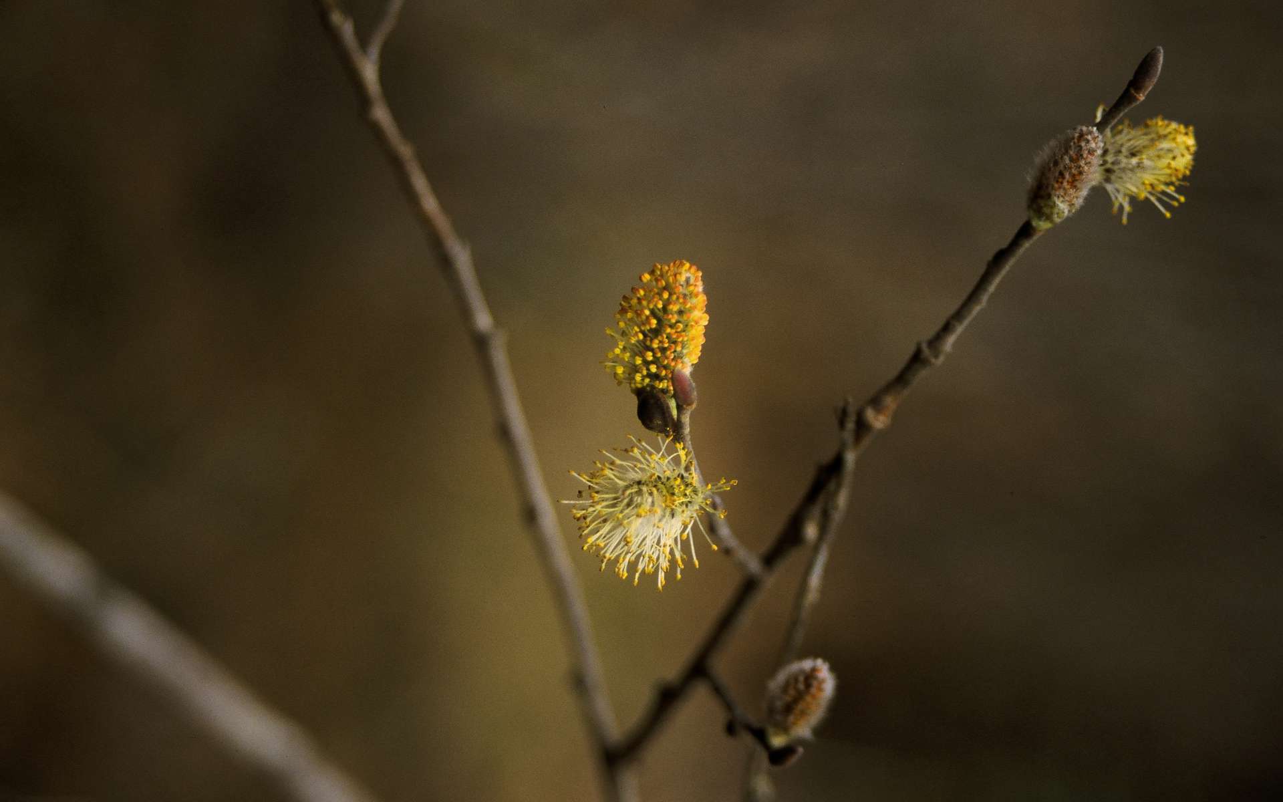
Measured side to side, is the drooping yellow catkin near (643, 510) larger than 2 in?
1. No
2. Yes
1. No
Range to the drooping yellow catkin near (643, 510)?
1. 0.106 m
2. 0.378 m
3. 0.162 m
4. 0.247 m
3. 0.162 m
